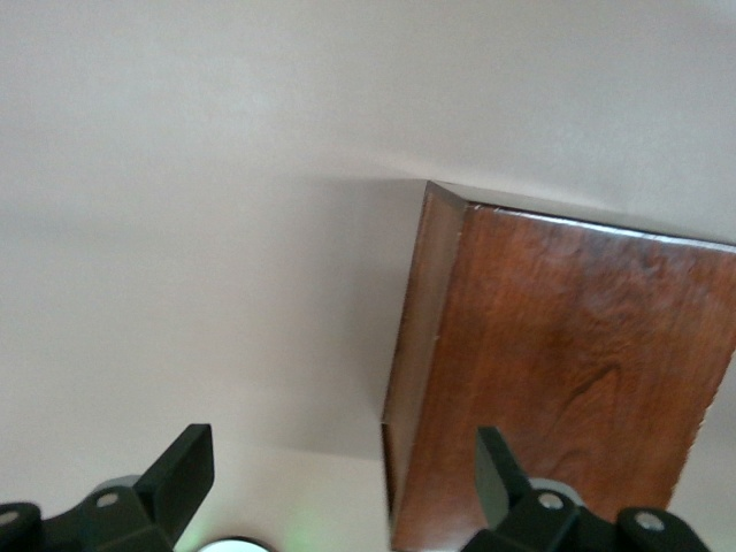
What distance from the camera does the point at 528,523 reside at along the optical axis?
0.318 feet

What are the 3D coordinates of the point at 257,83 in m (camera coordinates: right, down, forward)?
(-0.132, -0.228, 0.512)

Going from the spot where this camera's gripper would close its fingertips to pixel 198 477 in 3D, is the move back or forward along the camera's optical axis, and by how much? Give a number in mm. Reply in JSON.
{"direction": "back", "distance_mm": 25}

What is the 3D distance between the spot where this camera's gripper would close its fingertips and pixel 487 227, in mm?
234

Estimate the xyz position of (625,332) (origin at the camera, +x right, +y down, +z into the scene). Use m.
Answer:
(0.214, 0.044, 0.373)

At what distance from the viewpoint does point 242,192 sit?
0.547 meters

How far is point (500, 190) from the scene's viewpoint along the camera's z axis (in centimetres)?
55.3

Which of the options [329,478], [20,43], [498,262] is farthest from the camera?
[329,478]

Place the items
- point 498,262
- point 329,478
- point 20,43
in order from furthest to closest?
point 329,478 → point 20,43 → point 498,262

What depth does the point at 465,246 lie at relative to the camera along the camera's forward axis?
0.352 metres

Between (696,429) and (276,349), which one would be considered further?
(276,349)

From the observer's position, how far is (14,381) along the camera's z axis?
2.008ft

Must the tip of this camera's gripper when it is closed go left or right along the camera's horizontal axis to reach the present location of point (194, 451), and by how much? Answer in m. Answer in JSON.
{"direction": "left", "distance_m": 0.044}

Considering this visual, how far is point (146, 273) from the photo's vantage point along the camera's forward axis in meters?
0.573

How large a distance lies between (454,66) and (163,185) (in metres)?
0.375

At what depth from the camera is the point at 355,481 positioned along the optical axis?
670 mm

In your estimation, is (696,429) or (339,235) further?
(339,235)

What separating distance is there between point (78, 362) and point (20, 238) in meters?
0.178

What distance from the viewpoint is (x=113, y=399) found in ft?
2.045

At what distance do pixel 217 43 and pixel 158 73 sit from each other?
78 mm

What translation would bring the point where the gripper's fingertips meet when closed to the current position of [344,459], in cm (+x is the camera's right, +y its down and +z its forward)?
(-3.0, 20.2, 49.4)

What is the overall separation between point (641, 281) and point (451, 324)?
15.8 cm

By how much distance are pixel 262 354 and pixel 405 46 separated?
1.396 ft

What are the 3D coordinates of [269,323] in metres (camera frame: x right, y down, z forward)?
(-0.136, 0.057, 0.596)

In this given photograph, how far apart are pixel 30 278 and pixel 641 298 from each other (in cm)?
69.6

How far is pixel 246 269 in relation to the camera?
57.5 centimetres

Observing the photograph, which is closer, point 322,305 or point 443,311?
point 443,311
